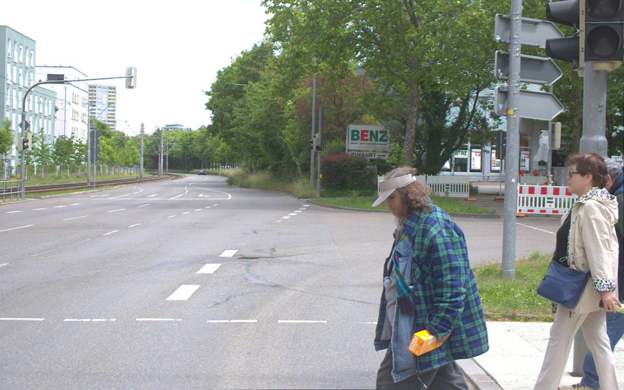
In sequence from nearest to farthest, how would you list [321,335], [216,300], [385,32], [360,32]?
[321,335]
[216,300]
[360,32]
[385,32]

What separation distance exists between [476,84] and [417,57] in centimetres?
291

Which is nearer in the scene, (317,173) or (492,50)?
(492,50)

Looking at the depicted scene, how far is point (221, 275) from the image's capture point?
1550 centimetres

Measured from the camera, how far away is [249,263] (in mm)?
17671

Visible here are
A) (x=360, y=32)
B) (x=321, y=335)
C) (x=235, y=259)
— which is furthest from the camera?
(x=360, y=32)

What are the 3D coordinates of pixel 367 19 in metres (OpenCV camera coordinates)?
(2.24, -6.63, 43.20)

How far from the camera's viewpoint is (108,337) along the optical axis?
10.1m

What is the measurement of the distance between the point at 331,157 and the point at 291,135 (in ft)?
36.0

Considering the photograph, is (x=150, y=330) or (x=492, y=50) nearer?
(x=150, y=330)

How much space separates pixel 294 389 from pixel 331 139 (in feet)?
168

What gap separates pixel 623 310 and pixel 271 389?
2.67 m

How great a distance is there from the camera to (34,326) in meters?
10.7

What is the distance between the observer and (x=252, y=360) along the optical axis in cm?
912

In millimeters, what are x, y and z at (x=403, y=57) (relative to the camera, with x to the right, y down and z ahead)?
(3813, -5387, 45306)

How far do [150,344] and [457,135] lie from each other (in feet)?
146

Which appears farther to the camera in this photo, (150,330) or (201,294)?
(201,294)

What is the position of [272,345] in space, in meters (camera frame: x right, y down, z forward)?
(-0.33, 1.35, 9.79)

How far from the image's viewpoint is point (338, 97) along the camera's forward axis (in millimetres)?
57669

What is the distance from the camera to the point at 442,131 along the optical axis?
176ft

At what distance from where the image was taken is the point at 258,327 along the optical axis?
36.0ft

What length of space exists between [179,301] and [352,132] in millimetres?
46981

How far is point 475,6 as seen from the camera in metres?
39.4
